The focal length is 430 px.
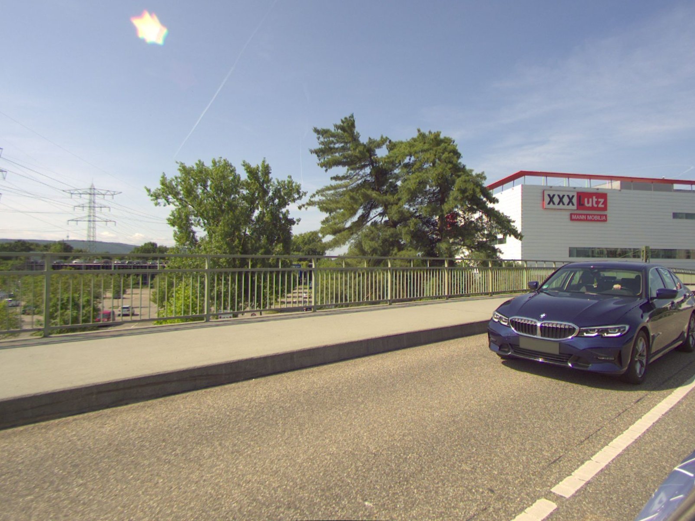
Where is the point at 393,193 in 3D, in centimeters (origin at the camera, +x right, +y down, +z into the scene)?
(248, -349, 2326)

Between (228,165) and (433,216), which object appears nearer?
(433,216)

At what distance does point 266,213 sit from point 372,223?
25356 millimetres

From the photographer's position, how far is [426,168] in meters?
21.3

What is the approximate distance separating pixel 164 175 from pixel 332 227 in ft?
87.0

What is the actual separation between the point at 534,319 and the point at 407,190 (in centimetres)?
1627

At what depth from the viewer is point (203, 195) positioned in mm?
41872

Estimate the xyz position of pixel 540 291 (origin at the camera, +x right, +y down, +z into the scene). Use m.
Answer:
(3.20, 0.49, 7.23)

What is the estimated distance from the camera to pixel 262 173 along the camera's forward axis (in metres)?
45.2

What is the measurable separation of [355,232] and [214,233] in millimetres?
22106

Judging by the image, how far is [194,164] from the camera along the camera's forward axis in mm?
42872

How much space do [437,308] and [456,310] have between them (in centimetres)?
50

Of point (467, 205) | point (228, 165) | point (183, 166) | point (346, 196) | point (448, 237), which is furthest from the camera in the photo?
point (228, 165)

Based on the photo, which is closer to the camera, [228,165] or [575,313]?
[575,313]

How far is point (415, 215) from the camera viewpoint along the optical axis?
81.9ft

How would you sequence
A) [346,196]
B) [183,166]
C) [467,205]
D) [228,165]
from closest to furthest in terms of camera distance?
[467,205] < [346,196] < [183,166] < [228,165]

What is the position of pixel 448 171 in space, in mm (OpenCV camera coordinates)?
(4759, -4060, 20491)

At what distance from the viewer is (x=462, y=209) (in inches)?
843

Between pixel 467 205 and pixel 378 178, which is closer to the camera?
pixel 467 205

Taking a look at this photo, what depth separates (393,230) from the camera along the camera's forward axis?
2213 centimetres

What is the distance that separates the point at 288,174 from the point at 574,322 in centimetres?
4530

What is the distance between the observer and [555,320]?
5.42m

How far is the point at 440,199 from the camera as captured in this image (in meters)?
23.0
